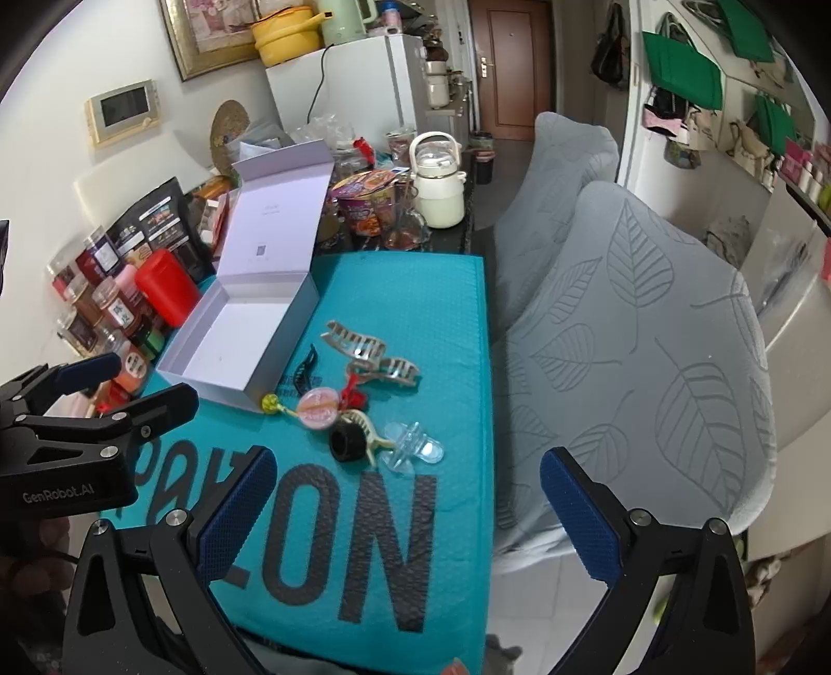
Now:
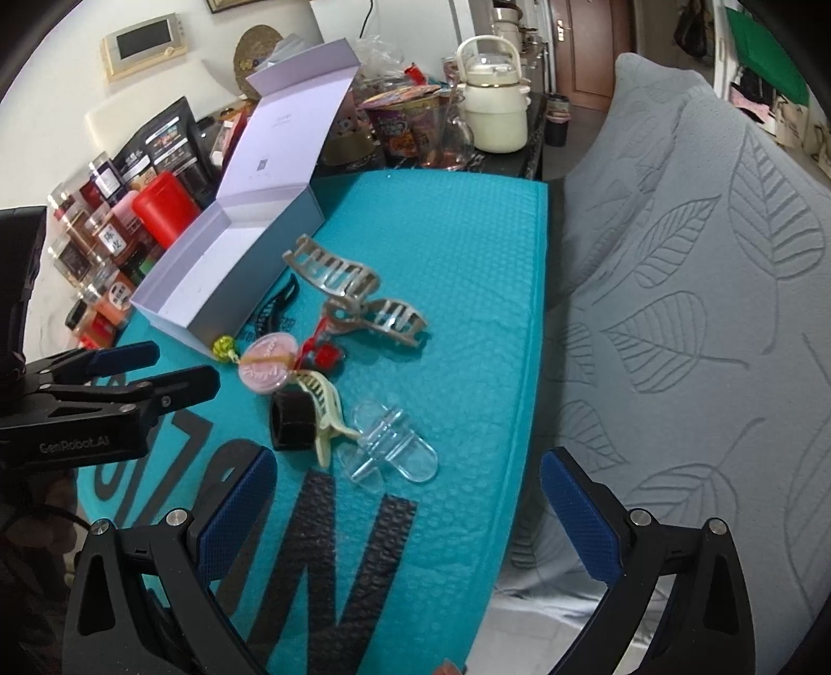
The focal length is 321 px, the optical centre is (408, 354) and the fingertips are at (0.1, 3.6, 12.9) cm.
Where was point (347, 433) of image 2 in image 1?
[385, 443]
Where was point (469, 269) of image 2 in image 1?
[437, 330]
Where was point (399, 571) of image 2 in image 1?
[436, 517]
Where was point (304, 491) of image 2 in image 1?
[362, 487]
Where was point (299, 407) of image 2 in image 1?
[354, 432]
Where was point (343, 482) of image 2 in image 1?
[387, 474]
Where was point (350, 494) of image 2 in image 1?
[393, 480]
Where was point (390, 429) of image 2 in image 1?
[411, 435]
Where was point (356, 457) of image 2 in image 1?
[393, 457]
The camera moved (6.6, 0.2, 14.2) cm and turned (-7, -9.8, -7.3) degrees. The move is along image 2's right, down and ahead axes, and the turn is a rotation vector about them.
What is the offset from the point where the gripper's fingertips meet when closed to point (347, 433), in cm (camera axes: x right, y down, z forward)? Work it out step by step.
Match in image 1: (385, 443)
Lens distortion: small
Corrected for the turn = (385, 443) rotated by (7, 9.8, 7.3) degrees = (431, 402)
Disparity in x = 431 - 347 = 84 px
Pixels from centre = 431 - 408 = 23 px
Depth = (focal length * move right - pixels from centre * move ahead) / disparity = (321 * 6.6 - 23 * 14.2) / 84 = (2118.6 - 326.6) / 84 = 1792 / 84 = 21.3 cm
Right of the camera ≈ -4.2 cm
Down from the camera ≈ 5.5 cm
From the fingertips = (right, down, depth) - fingertips = (-4.2, 5.5, 21.3) - (0.1, 3.6, 12.9) = (-4.3, 1.9, 8.4) cm
Between the fingers? no
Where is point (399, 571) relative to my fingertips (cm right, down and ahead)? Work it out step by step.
Match in image 1: (436, 517)
Lens distortion: too large to triangulate
Estimated depth ≈ 16.4 cm
Right of the camera ≈ -0.6 cm
Down from the camera ≈ 13.3 cm
From the fingertips = (right, down, depth) - fingertips = (-0.6, 13.3, 16.4) - (0.1, 3.6, 12.9) = (-0.7, 9.7, 3.5) cm
Between the fingers? no
